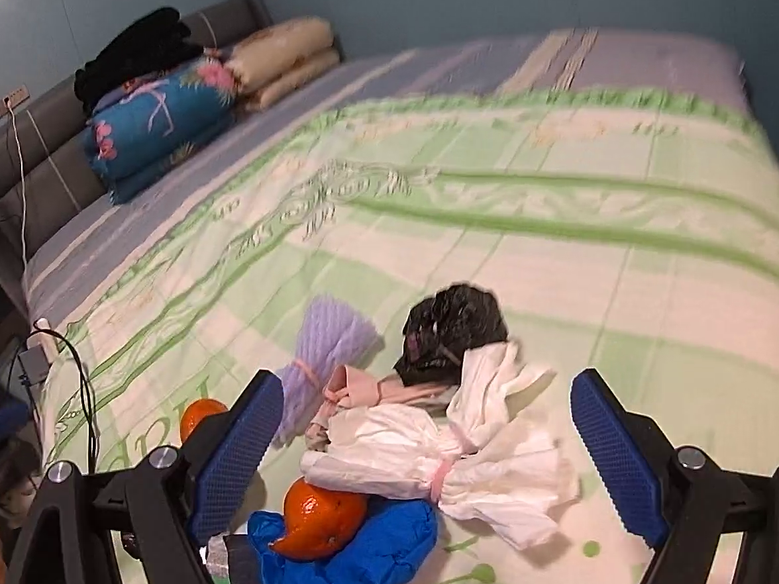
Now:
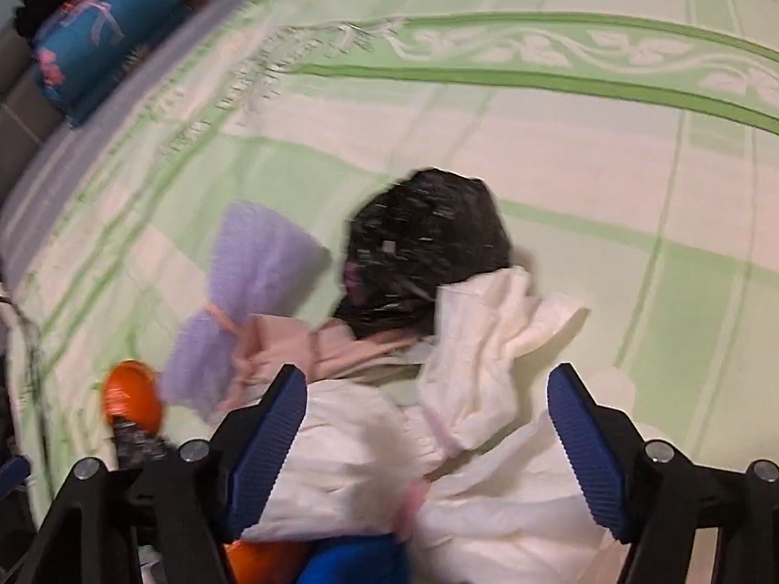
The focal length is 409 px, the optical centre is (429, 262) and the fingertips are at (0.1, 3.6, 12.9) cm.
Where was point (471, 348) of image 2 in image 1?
[482, 385]
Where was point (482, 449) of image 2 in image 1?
[486, 443]
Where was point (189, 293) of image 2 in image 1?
[264, 359]
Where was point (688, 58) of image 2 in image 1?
[641, 206]
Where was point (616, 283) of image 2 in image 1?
[572, 354]
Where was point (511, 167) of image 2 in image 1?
[510, 285]
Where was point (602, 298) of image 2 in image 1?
[563, 364]
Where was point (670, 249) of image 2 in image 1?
[609, 334]
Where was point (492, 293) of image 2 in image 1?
[496, 354]
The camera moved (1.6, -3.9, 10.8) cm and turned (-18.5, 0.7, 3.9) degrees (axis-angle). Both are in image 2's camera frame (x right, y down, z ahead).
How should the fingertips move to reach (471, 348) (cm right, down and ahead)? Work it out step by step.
Same point in image 1: (482, 385)
Lens distortion: small
With the camera's turn undone = (482, 385) rotated by (18.5, -0.7, -3.9) degrees = (478, 246)
Disparity in y = 246 - 348 = -102 px
Pixels from centre = 246 - 262 = -16 px
Depth = (focal length * move down - pixels from centre * move ahead) / disparity = (409 * (-3.9) - (-16) * 10.8) / (-102) = (-1595.1 - (-172.8)) / (-102) = -1422.3 / (-102) = 13.9 cm
Right of the camera = (x - centre x) * depth / focal length = (471 - 429) * 13.9 / 409 = 1.4 cm
Down from the camera = (y - centre y) * depth / focal length = (348 - 262) * 13.9 / 409 = 2.9 cm
Offset = (right, down, depth) - fingertips = (1.4, 2.9, 13.9) - (0.1, 3.6, 12.9) = (1.3, -0.7, 1.0) cm
If I closed now, would that point be between the fingertips? maybe
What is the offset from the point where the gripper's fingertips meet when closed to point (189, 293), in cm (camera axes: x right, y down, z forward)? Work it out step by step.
Same point in image 1: (264, 359)
Lens distortion: too large to triangulate
Depth ≈ 26.6 cm
Right of the camera ≈ -17.9 cm
Down from the camera ≈ 2.3 cm
Offset = (right, down, depth) - fingertips = (-17.9, 2.3, 26.6) - (0.1, 3.6, 12.9) = (-18.0, -1.3, 13.7) cm
If I closed now, would that point be between the fingertips? no
